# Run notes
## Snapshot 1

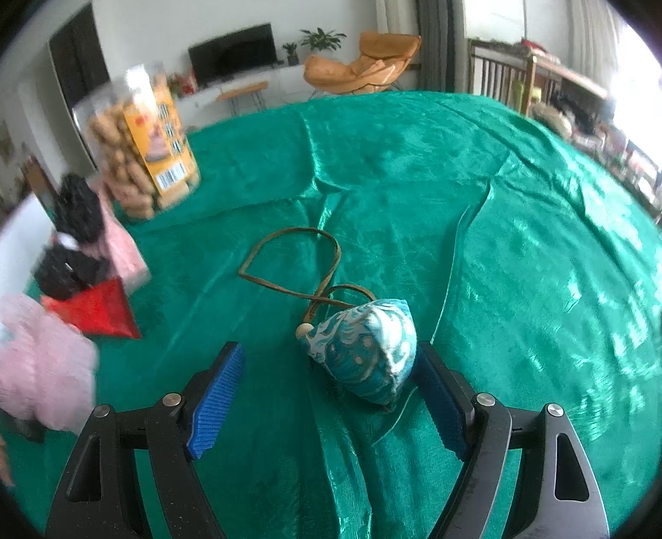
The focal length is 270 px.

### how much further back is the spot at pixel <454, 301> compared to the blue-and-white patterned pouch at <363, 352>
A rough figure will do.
5 cm

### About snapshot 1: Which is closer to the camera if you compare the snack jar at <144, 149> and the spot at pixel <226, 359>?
The spot at pixel <226, 359>

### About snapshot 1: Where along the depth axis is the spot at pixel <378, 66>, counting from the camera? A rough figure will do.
141 cm

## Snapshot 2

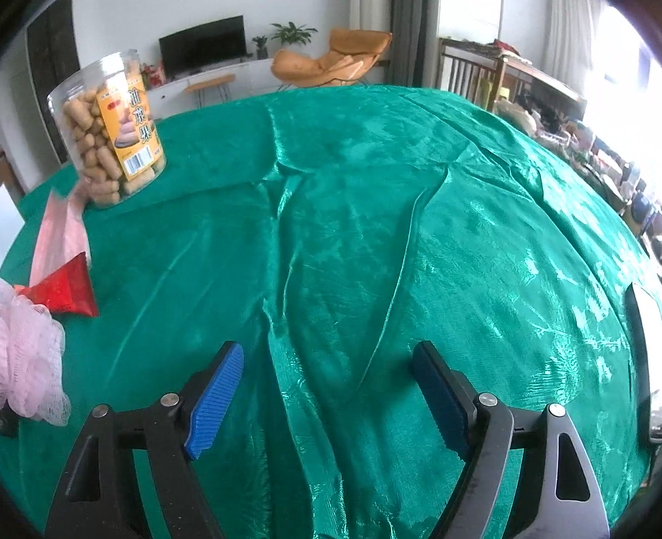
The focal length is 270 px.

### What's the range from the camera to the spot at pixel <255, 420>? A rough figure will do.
10 cm

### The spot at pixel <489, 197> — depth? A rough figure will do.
21 cm

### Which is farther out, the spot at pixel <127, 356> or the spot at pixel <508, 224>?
The spot at pixel <508, 224>

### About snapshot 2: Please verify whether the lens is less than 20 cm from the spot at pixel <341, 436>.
Yes

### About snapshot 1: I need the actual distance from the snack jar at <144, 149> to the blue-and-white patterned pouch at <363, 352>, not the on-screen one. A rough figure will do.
26 cm

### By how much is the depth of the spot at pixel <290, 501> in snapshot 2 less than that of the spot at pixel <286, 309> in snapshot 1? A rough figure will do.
7 cm

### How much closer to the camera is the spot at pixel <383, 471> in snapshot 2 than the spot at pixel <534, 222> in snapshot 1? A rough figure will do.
9 cm

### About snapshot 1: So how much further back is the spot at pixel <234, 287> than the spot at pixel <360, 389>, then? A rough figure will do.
7 cm

